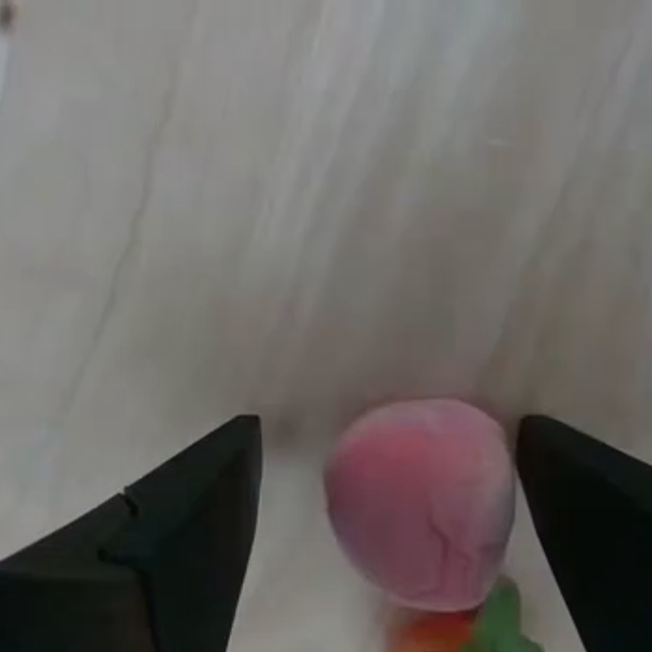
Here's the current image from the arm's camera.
How long is a straight line from the fingertips to the pink toy fruit? Roughly is fine. -> 2 centimetres
